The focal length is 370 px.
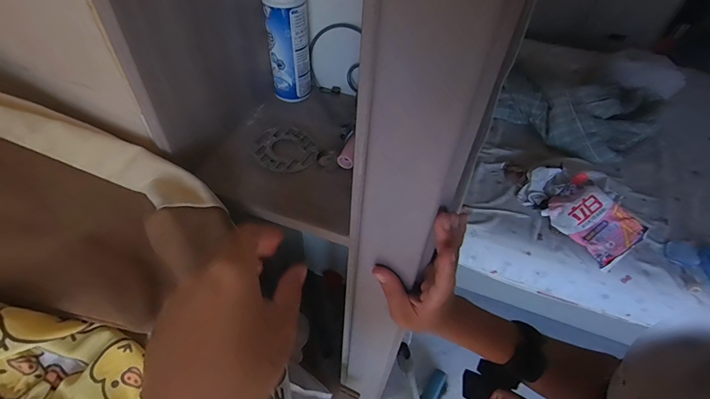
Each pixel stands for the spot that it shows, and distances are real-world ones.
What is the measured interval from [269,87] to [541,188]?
3.877 feet

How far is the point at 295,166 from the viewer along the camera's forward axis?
40.9 centimetres

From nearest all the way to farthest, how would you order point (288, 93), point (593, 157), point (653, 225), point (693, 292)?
point (288, 93), point (693, 292), point (653, 225), point (593, 157)

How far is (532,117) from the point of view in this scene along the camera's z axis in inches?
61.37

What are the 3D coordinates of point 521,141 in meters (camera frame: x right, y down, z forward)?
(0.711, -0.248, 1.559)

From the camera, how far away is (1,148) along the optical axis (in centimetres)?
32.0

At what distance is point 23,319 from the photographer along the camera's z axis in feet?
0.961

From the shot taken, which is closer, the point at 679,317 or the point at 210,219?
the point at 210,219

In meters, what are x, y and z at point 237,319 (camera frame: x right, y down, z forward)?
(-0.058, 0.059, 0.180)

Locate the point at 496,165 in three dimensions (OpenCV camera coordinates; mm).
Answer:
(571, -138, 1478)

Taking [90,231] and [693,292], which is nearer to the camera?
[90,231]

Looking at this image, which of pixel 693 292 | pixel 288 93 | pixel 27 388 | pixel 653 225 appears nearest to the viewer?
pixel 27 388

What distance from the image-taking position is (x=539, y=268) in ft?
4.068

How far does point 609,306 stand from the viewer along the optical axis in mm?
1219

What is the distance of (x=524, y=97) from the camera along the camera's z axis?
156.7cm

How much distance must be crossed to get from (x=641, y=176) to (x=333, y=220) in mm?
1532

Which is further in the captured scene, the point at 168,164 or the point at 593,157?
the point at 593,157

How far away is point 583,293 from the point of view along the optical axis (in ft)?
4.055

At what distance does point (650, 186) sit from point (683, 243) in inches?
10.97

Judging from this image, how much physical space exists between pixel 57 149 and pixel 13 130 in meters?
0.035

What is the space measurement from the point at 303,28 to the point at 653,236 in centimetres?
134.5

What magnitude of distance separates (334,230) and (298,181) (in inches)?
2.92

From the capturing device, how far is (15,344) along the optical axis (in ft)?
0.925
